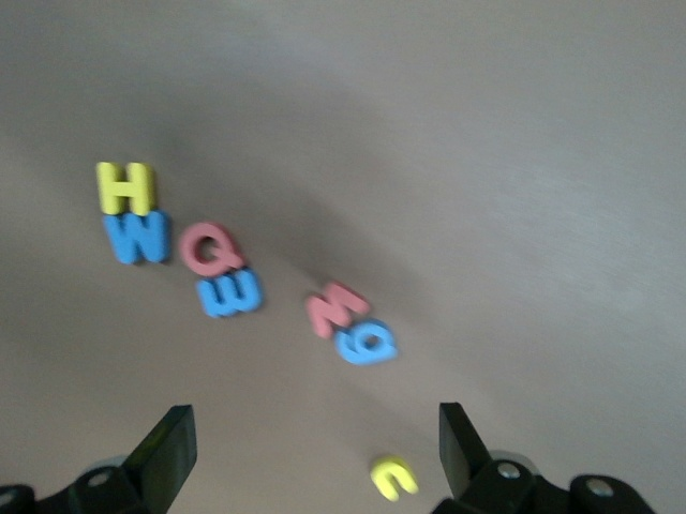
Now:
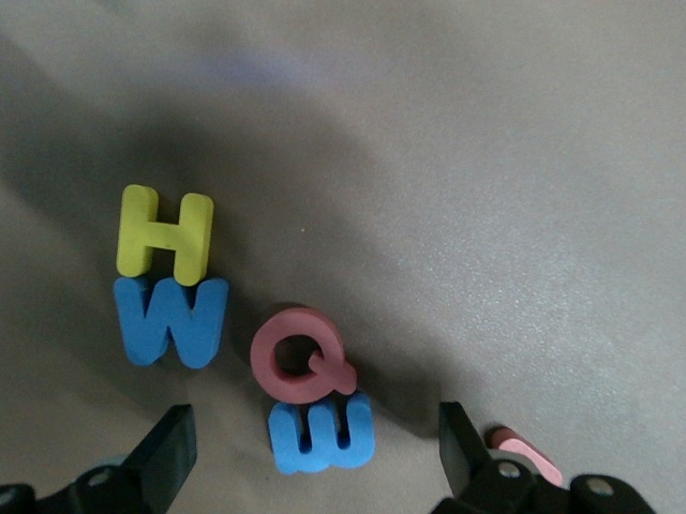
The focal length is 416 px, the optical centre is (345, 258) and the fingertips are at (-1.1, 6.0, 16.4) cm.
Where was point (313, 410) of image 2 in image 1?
[221, 278]
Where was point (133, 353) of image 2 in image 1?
[119, 256]
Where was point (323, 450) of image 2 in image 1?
[229, 301]
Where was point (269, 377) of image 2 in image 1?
[192, 261]
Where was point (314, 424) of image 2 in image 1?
[222, 286]
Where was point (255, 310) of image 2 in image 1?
[184, 225]
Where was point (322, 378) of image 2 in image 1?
[221, 259]
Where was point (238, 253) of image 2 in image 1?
[170, 193]
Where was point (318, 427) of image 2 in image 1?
[225, 288]
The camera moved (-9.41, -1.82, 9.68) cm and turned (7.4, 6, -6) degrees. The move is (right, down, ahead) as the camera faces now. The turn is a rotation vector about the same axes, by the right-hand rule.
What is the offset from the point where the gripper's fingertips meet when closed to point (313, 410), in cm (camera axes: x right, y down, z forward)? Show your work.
In image 1: (221, 278)
Lens distortion: small
With the camera's turn undone = (221, 278) rotated by (-7.4, -6, 6) degrees = (165, 318)
Shift in x = 165 - 313 = -148 px
Pixels from centre = 165 - 345 = -180 px
Depth = (focal length * move right - pixels from centre * move ahead) / shift = (416 * (-9.41) - (-180) * 9.68) / (-148) = (-3914.56 - (-1742.4)) / (-148) = -2172.16 / (-148) = 14.7 cm
Right of the camera = (x - centre x) * depth / focal length = (313 - 345) * 14.7 / 416 = -1.1 cm
Down from the camera = (y - centre y) * depth / focal length = (410 - 258) * 14.7 / 416 = 5.4 cm
Offset = (right, down, depth) - fingertips = (-1.1, 5.4, 14.7) - (-1.1, 6.0, 16.4) = (0.0, -0.6, -1.7) cm
Between the fingers? yes
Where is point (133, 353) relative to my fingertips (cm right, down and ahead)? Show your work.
In image 1: (119, 256)
Lens distortion: small
With the camera's turn undone = (119, 256) rotated by (-7.4, -6, 6) degrees = (57, 284)
Shift in x = 57 - 133 = -76 px
Pixels from centre = 57 - 345 = -288 px
Depth = (focal length * move right - pixels from centre * move ahead) / shift = (416 * (-9.41) - (-288) * 9.68) / (-76) = (-3914.56 - (-2787.84)) / (-76) = -1126.72 / (-76) = 14.8 cm
Right of the camera = (x - centre x) * depth / focal length = (133 - 345) * 14.8 / 416 = -7.5 cm
Down from the camera = (y - centre y) * depth / focal length = (353 - 258) * 14.8 / 416 = 3.4 cm
Offset = (right, down, depth) - fingertips = (-7.5, 3.4, 14.8) - (-1.1, 6.0, 16.4) = (-6.4, -2.6, -1.6) cm
Between the fingers? no
